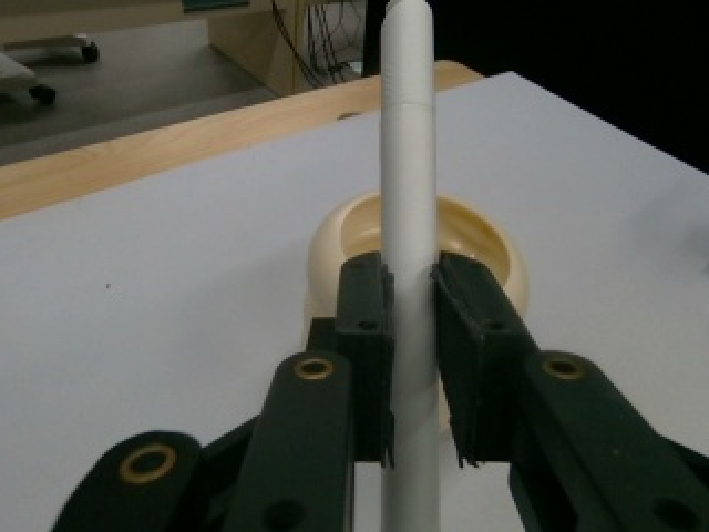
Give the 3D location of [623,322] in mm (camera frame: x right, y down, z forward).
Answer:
(192, 40, 338)

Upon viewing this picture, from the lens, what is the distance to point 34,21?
117.3cm

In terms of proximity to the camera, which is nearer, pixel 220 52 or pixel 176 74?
pixel 176 74

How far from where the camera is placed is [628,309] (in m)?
0.348

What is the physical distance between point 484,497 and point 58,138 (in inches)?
63.49

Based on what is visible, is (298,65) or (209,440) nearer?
(209,440)

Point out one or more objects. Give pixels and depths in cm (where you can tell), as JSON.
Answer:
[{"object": "pen", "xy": [408, 222], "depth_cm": 9.8}, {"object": "pot", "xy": [490, 251]}]

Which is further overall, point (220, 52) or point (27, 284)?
point (220, 52)

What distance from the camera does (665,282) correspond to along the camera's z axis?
375mm

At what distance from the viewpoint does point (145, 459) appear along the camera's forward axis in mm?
59

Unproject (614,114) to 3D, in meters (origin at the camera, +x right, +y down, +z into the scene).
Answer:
(0.484, -0.282, 0.882)

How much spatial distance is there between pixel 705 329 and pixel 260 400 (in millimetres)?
319

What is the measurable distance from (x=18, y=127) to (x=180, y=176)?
1424 millimetres

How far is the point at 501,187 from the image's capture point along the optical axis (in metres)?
0.440

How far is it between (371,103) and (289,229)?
27.4 centimetres

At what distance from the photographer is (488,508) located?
0.235 m

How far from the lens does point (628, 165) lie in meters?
0.503

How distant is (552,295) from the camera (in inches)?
13.70
